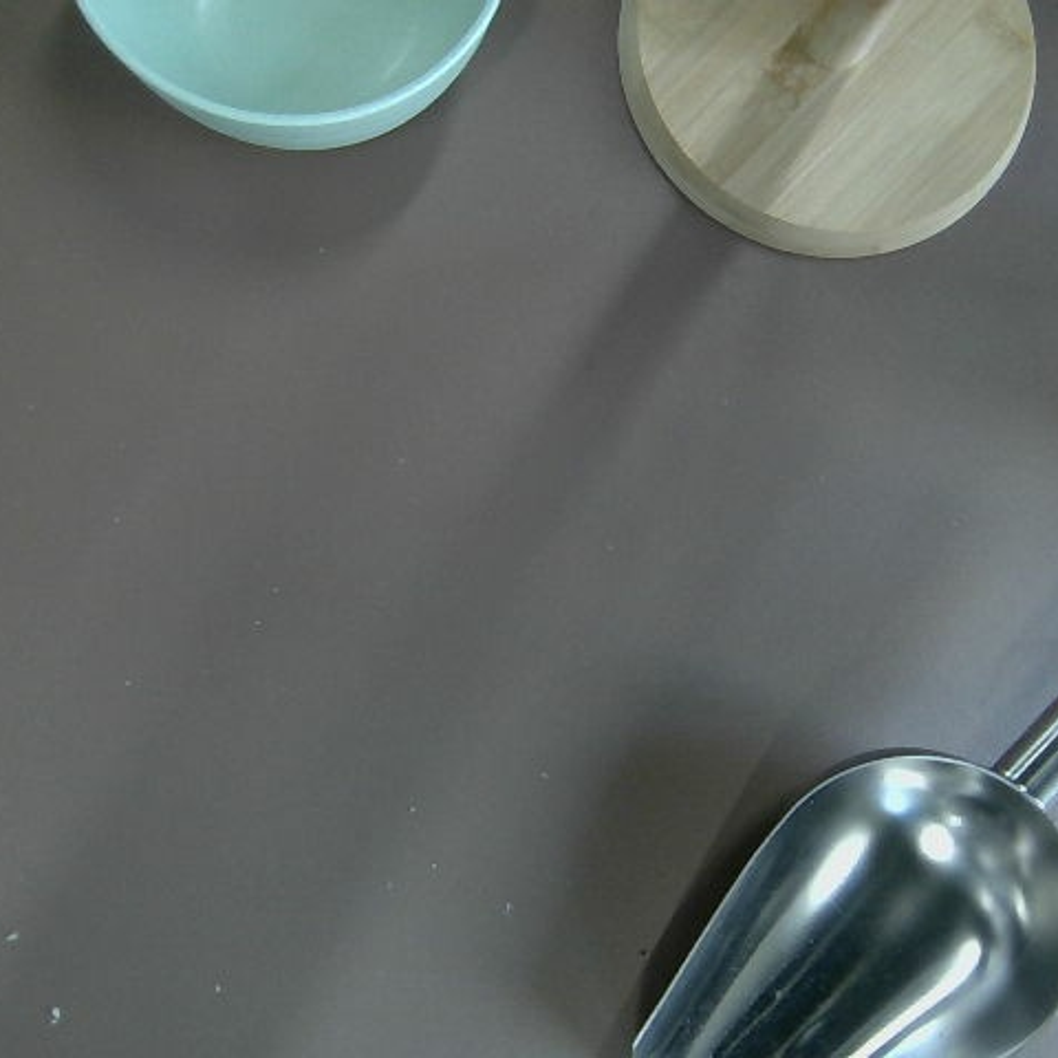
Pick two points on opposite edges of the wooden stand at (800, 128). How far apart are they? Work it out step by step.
True size ≈ 13.6 cm
Endpoints: (640, 128), (1023, 128)
Size in pixels = 1023 - 640 = 383 px
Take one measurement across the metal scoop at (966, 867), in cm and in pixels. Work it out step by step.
True size ≈ 8.7 cm
Endpoints: (896, 754), (1055, 1011)
Size in pixels = √((1055 - 896)² + (1011 - 754)²) = 302 px
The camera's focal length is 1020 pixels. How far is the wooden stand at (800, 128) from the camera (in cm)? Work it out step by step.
Distance = focal length · true size / size in pixels = 1020 · 13.6 / 383 = 36.2 cm
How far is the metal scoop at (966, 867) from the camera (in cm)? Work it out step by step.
Distance = focal length · true size / size in pixels = 1020 · 8.7 / 302 = 29.4 cm
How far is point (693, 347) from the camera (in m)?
0.35
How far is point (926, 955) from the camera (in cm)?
31.3
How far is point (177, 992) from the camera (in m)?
0.31
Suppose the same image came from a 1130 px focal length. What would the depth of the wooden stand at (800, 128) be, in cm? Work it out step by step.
Distance = focal length · true size / size in pixels = 1130 · 13.6 / 383 = 40.1 cm
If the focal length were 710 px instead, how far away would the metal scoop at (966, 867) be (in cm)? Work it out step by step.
Distance = focal length · true size / size in pixels = 710 · 8.7 / 302 = 20.5 cm
